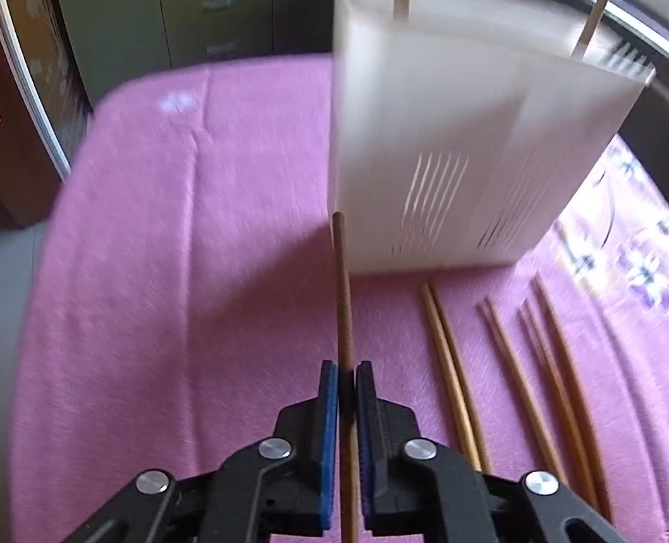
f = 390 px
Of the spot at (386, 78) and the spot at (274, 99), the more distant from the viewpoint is the spot at (274, 99).
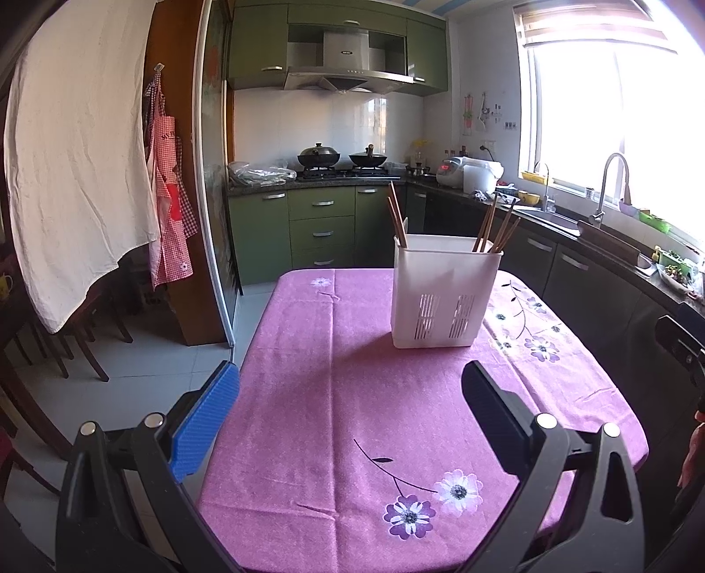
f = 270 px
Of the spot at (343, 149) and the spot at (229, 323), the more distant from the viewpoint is the spot at (343, 149).
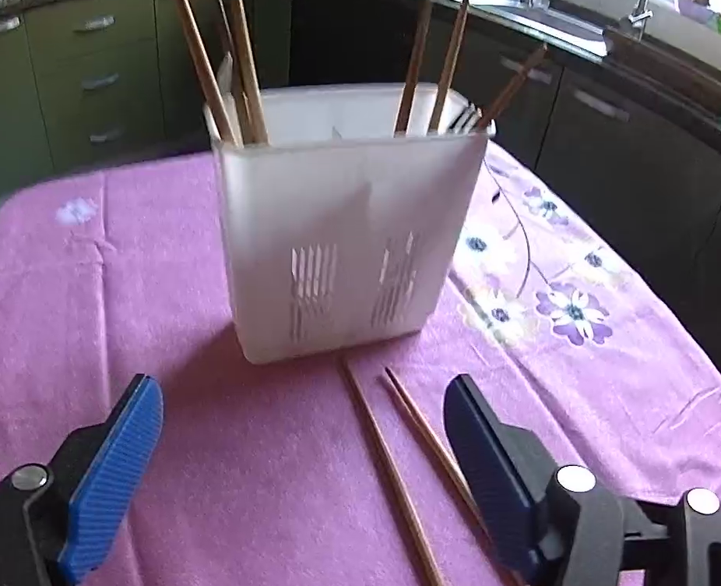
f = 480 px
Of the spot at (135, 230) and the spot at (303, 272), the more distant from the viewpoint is the spot at (135, 230).
